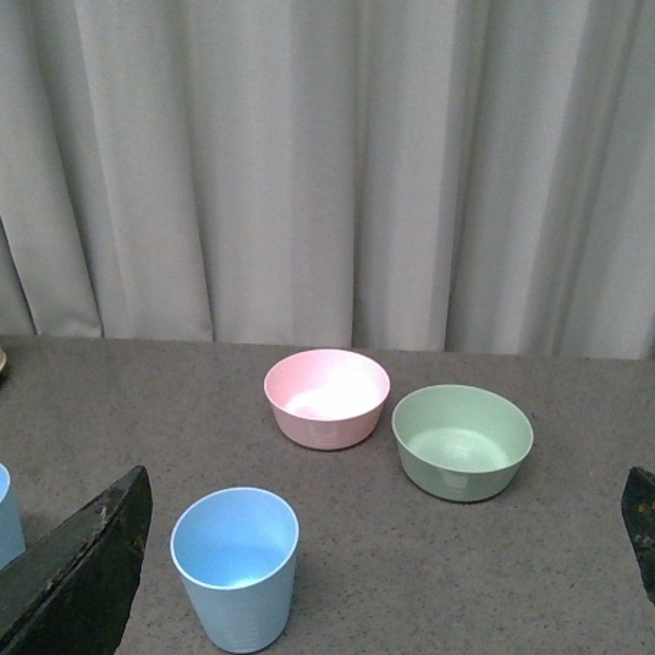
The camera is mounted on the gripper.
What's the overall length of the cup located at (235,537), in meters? 0.100 meters.
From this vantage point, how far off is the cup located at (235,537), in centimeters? 39.2 centimeters.
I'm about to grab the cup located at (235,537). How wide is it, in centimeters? 7.0 centimeters.
